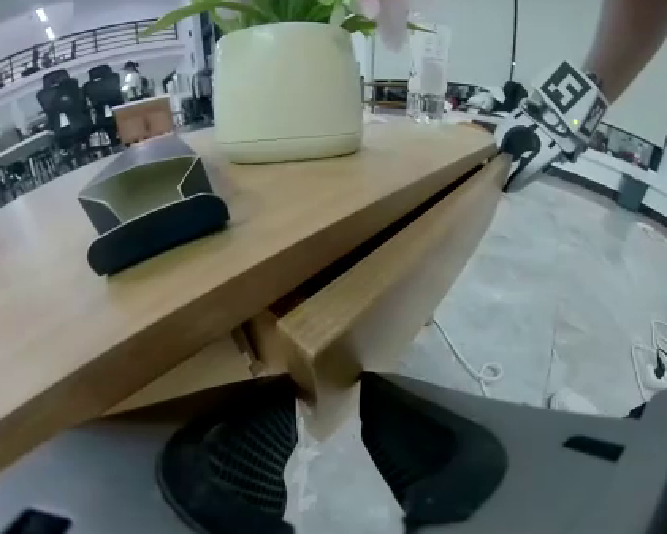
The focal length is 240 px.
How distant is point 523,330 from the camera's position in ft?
1.842

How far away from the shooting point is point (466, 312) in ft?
2.063

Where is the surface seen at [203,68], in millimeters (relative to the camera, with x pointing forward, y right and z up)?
(4926, -3592, 5512)

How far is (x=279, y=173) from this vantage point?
4.73 inches

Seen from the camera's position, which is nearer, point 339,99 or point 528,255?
point 339,99

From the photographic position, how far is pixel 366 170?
0.120m

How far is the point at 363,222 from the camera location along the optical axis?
0.089 m

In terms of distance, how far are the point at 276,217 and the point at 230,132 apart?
8.8cm

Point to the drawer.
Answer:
[377,287]

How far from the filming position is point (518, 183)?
11.22 inches

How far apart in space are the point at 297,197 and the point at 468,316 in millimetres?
680

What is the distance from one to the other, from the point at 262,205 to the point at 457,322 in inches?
25.84

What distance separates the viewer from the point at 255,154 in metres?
0.131

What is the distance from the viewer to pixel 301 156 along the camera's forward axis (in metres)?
0.135

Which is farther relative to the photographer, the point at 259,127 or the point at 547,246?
the point at 547,246

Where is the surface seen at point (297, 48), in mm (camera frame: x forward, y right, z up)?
(99, -19, 117)

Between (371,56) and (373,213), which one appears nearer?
(373,213)

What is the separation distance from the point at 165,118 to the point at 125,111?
427 millimetres
